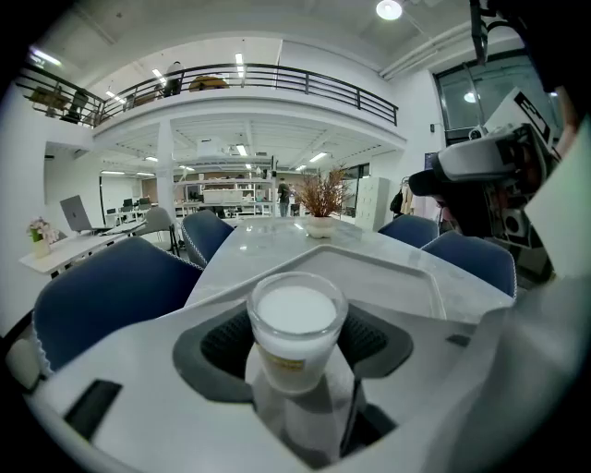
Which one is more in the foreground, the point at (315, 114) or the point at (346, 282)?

The point at (346, 282).

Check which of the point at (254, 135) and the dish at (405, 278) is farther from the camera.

The point at (254, 135).

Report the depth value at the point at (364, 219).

About 13.2 ft.

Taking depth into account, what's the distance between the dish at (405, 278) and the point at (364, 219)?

About 14.0 ft.

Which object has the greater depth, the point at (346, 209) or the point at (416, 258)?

The point at (346, 209).

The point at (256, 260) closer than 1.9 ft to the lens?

Yes.

